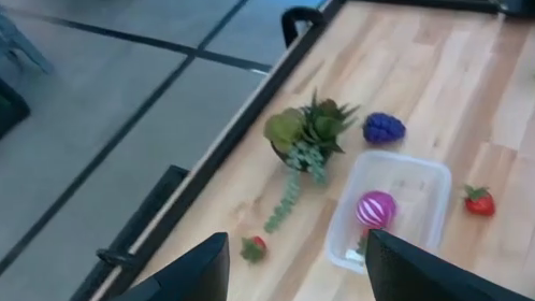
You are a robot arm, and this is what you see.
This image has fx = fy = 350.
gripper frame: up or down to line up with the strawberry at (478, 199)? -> Down.
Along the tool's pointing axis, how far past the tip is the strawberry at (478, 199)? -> 12.2 in.
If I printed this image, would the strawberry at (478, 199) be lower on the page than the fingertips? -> No.
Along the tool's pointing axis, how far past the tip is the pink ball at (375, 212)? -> 12.0 in.
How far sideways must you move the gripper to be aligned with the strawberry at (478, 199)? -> 10.3 in right.
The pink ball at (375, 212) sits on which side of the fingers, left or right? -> Right.
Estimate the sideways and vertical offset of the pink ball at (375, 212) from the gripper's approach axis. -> 5.1 in right and 5.0 in down.
